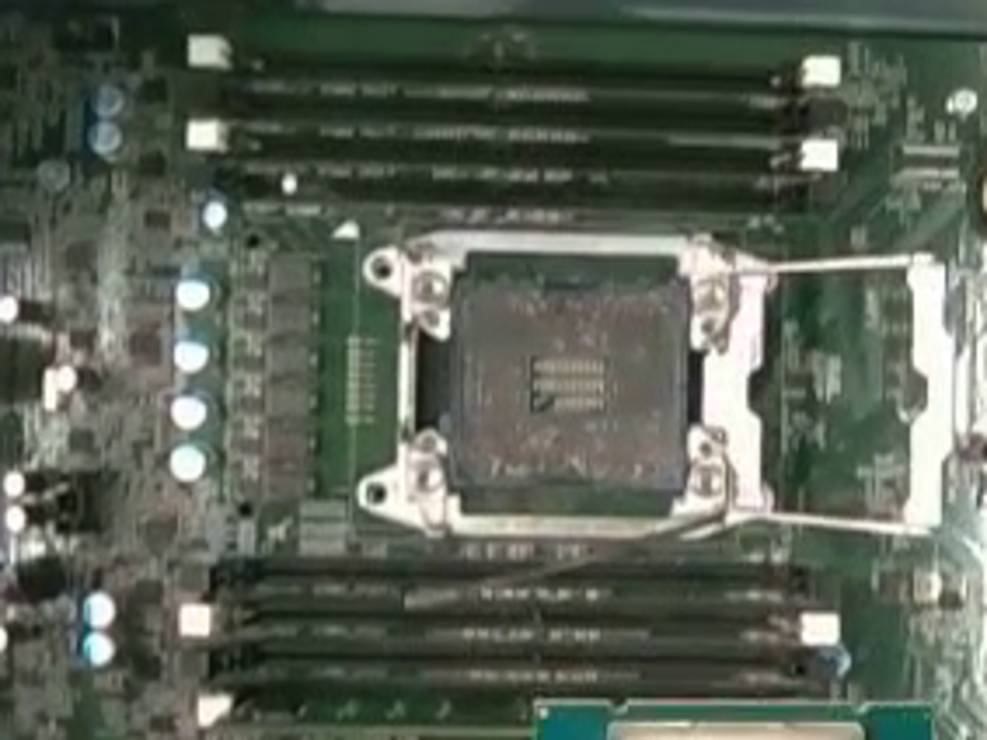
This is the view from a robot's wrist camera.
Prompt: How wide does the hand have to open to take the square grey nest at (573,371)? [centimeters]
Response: approximately 5.8 centimeters

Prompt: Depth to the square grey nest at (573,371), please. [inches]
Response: approximately 13.7 inches

